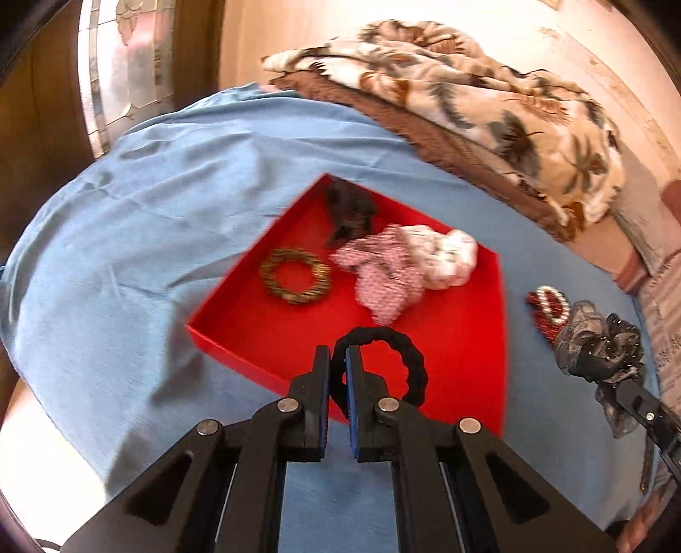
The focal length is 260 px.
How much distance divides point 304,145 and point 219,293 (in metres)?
0.313

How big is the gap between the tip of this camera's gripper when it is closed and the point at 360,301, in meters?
0.086

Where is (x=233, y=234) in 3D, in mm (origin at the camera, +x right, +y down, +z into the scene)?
(-108, -52, 249)

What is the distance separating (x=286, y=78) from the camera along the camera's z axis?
1.826ft

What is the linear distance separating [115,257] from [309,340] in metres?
0.219

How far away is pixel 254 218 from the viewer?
26.9 cm

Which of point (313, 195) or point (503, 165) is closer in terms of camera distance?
point (313, 195)

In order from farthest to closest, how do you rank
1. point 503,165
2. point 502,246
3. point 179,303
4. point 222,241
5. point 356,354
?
point 503,165 > point 502,246 > point 222,241 > point 179,303 > point 356,354

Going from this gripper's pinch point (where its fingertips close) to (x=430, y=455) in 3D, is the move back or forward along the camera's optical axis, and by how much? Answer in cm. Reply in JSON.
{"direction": "back", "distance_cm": 7.4}

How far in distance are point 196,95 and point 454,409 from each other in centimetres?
119.8

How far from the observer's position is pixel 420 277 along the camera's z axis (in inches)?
8.60

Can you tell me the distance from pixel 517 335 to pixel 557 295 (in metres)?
0.123

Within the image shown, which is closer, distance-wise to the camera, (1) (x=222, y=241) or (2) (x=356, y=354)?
(2) (x=356, y=354)

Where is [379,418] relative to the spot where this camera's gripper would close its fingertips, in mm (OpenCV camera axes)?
(13, 8, -55)

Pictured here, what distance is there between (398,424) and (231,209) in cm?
27.6

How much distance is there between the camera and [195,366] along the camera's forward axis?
16.0 cm

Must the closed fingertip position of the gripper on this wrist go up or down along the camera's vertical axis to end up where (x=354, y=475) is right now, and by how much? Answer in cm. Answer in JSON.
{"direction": "down", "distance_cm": 9.2}

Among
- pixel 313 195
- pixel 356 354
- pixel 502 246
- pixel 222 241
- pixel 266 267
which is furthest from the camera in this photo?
pixel 502 246

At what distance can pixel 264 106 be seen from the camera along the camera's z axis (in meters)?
0.442

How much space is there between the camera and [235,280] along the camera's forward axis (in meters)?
0.190

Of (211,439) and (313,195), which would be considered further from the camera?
(313,195)

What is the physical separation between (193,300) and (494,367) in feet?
0.865

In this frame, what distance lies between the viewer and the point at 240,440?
0.220 feet

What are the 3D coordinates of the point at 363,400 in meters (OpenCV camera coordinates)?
(0.008, 0.039, 0.083)

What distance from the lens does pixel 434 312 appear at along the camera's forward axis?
0.800ft

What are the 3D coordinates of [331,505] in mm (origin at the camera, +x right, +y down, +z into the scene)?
(-5, 145, 127)

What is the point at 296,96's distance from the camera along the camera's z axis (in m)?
0.493
